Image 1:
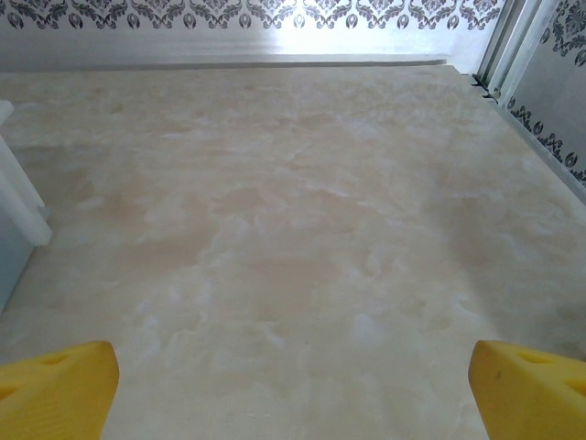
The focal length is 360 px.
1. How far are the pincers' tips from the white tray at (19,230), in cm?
19.1 cm
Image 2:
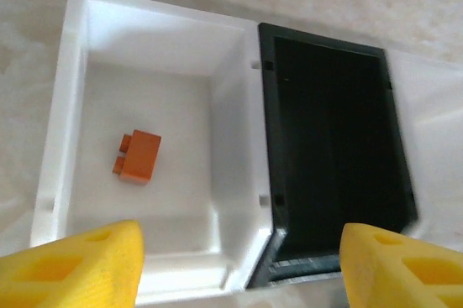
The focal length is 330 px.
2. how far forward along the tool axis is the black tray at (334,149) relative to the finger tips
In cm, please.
20.1 cm
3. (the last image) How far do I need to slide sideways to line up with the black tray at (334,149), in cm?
Right by 8.7 cm
